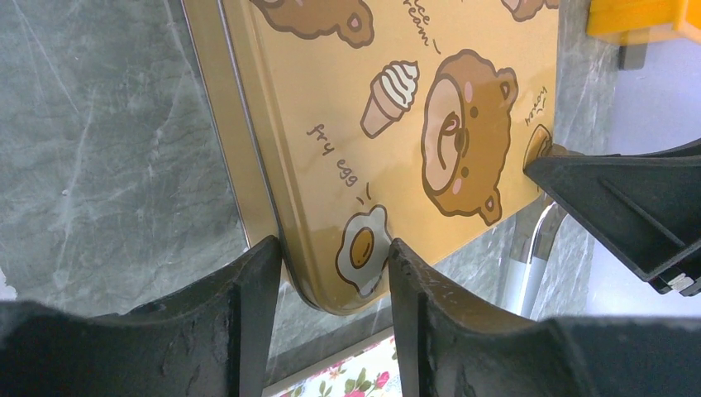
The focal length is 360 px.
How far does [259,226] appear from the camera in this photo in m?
0.15

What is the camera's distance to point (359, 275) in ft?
0.46

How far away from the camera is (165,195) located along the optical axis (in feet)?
0.51

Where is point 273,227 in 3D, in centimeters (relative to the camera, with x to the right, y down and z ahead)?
(-2.9, 1.0, 13.5)

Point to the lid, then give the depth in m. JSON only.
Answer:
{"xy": [398, 124], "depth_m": 0.145}

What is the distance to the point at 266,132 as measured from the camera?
0.12 meters

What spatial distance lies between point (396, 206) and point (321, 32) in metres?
0.07

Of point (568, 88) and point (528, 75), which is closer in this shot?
point (528, 75)

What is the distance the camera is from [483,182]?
0.18 m

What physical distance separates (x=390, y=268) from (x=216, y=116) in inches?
3.64

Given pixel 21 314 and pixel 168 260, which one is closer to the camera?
pixel 21 314

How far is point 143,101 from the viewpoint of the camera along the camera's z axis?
14.4 cm

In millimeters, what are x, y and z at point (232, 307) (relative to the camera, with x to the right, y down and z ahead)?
(-27, 25, 83)

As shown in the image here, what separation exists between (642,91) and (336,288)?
0.54m

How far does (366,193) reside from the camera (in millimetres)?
140

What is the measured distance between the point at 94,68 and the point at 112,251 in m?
0.07

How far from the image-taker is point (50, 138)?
129 mm
